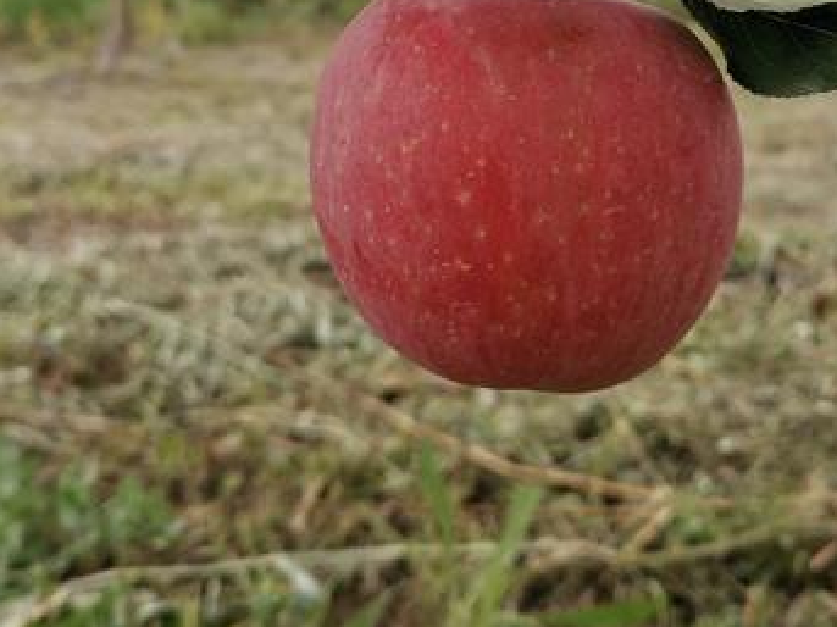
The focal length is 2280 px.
<question>please estimate depth for the twig at 508,464
Answer in centimeters. Return JSON.</question>
<answer>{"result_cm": 118.3}</answer>
